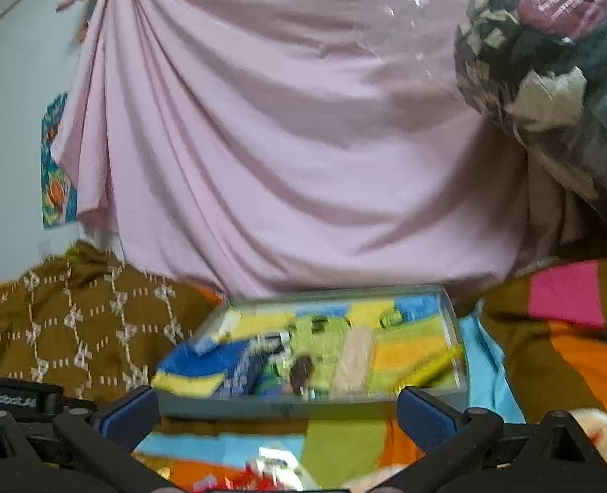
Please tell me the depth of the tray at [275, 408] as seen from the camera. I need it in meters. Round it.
About 0.34 meters.

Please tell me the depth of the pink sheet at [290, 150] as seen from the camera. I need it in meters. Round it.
About 0.63 meters.

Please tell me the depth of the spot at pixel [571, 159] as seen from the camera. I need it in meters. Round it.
About 0.36 meters.

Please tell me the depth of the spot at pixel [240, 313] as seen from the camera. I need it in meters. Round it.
About 0.60 meters.

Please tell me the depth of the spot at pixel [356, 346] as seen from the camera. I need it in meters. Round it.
About 0.41 meters.

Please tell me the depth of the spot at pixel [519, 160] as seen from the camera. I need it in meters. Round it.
About 0.56 meters.

